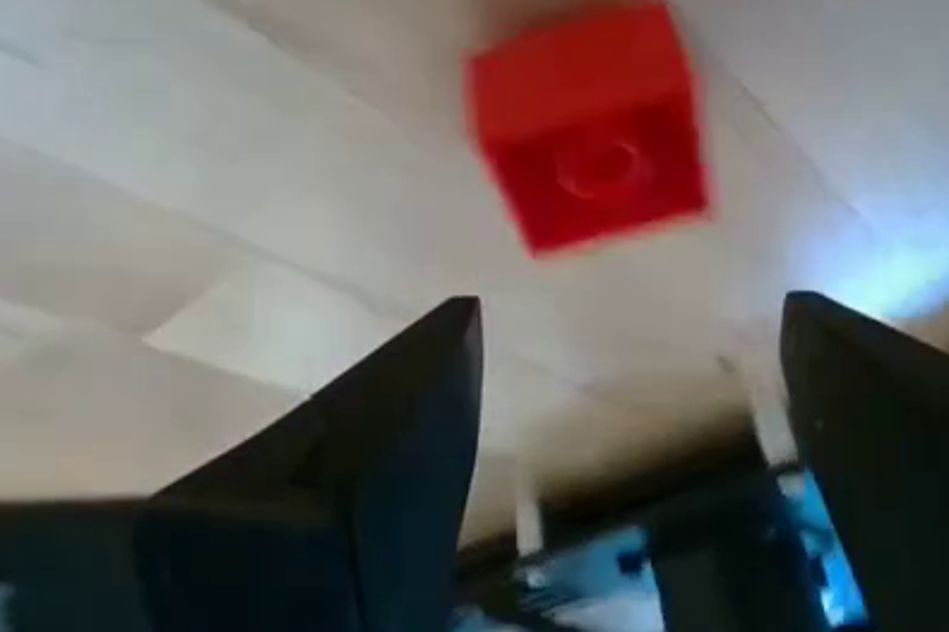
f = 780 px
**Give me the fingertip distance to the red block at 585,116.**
Roughly 32 millimetres

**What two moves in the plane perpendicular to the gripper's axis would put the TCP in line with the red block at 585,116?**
Left: 6 millimetres; up: 29 millimetres

